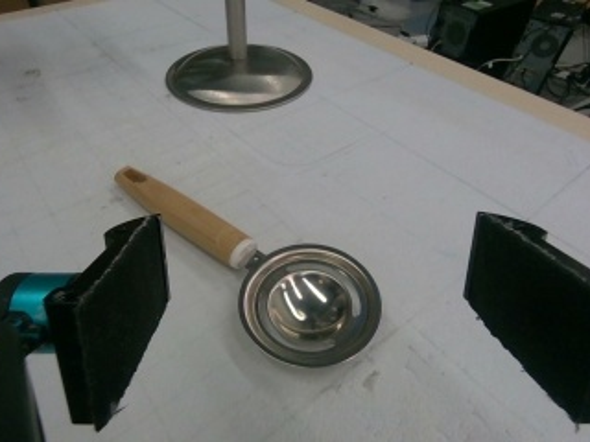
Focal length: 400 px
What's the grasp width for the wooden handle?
20 millimeters
